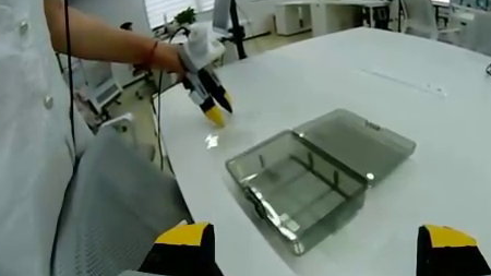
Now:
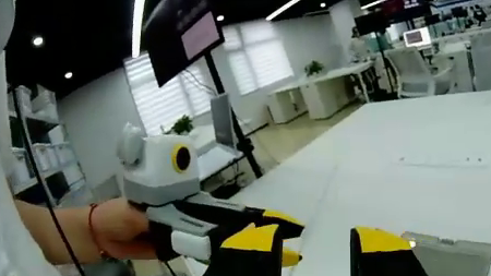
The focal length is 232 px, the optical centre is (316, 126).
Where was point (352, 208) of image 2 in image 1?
[309, 89]
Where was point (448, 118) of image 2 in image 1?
[429, 55]
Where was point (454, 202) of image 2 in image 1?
[399, 108]
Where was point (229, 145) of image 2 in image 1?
[222, 28]
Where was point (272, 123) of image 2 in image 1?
[274, 33]
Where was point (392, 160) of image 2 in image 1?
[360, 67]
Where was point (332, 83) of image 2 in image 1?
[342, 9]
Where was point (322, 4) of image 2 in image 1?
out of view
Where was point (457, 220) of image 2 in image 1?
[394, 122]
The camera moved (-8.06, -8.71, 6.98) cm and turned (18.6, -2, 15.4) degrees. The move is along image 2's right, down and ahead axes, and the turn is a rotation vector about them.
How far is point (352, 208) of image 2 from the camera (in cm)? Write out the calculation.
Same point in image 1: (309, 89)
Lens distortion: too large to triangulate
Depth by eye ≈ 50.0 cm
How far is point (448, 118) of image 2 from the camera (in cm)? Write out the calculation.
Same point in image 1: (429, 55)
Lens distortion: too large to triangulate
Depth by eye ≈ 74.1 cm
